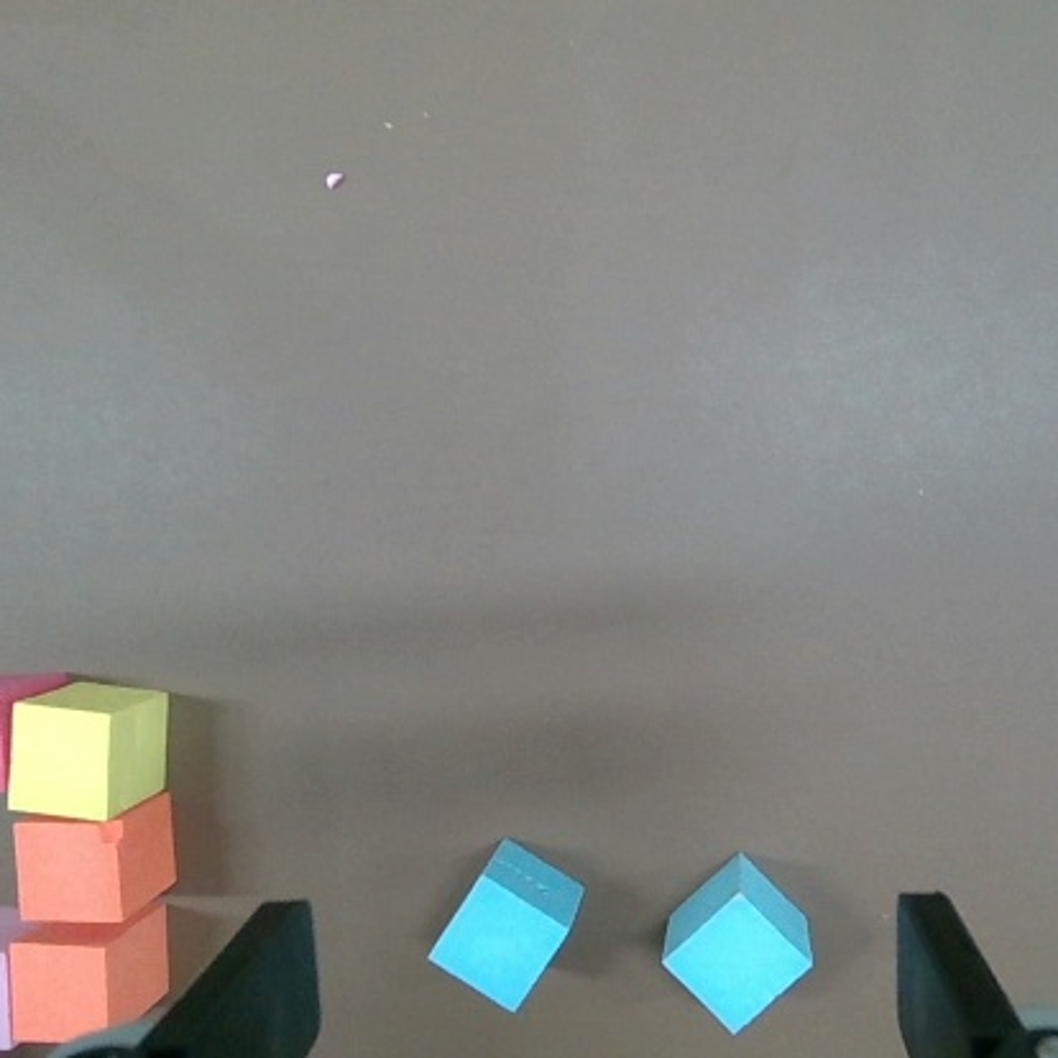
If the yellow cube at pixel <88, 742> slides left in the image, does the sideways gap between it and the light blue cube at pixel <507, 928> get smaller?

No

Counting items across the picture from one side, which side, right or left, should you count from for the yellow cube at pixel <88, 742> to be counted before the light blue cube at pixel <507, 928>?

Left

Cropping in from just one edge, from which edge, top or bottom, would the light blue cube at pixel <507, 928> survive longer than the yellow cube at pixel <88, 742>?

Top

